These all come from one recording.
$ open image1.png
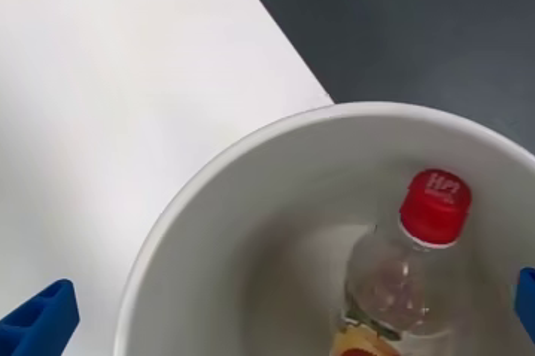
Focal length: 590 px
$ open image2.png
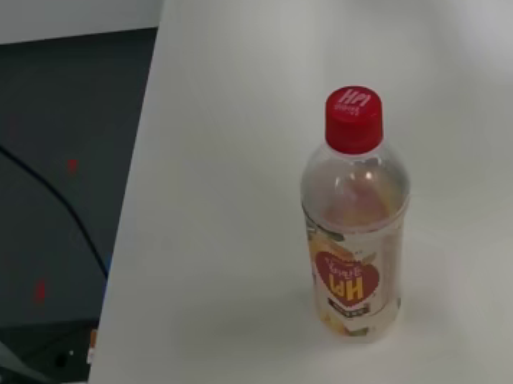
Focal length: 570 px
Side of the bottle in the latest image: right.
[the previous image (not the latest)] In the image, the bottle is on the right.
